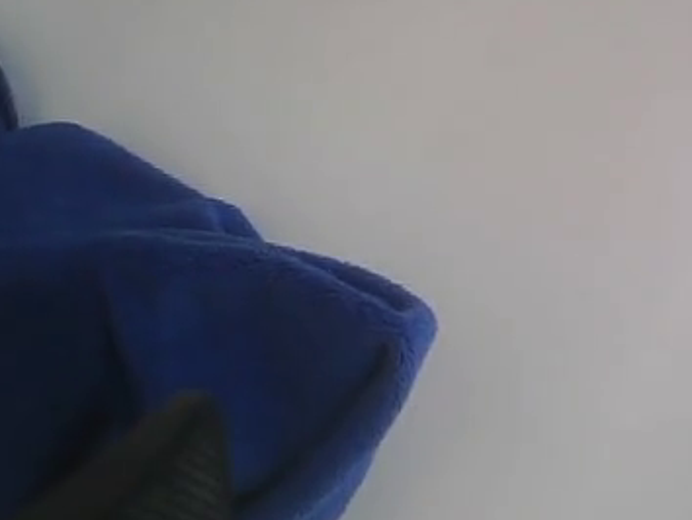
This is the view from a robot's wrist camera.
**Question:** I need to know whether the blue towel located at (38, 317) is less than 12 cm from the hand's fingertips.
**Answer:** No.

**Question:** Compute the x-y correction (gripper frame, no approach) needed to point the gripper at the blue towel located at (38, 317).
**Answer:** Left 13.1 cm and down 5.8 cm.

